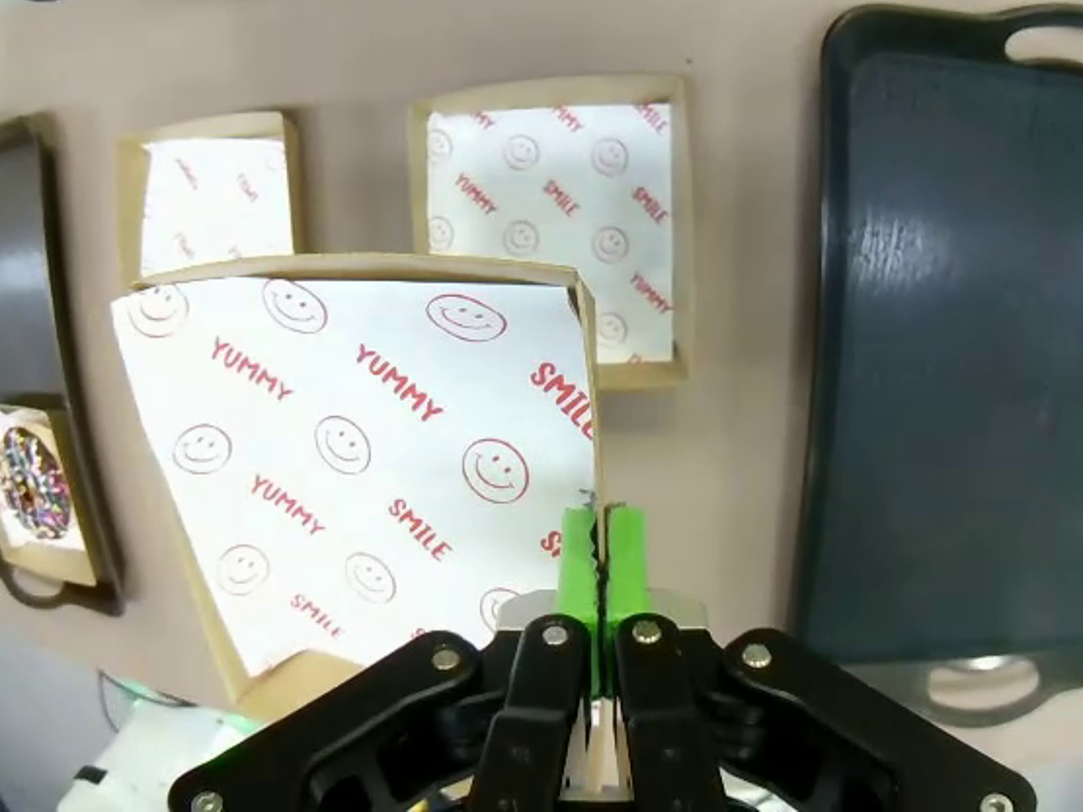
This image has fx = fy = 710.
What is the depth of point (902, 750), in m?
0.07
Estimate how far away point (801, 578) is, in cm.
37.2
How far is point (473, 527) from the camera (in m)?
0.16
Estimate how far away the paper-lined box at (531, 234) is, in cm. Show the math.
Real size ≈ 14.3 cm
Edge pixels: (416, 239), (691, 229)
Apparent size = sqrt((691 - 416)^2 + (239 - 229)^2) = 275 px
Distance from the camera = focal length * real size / apparent size = 710 * 14.3 / 275 = 36.9 cm
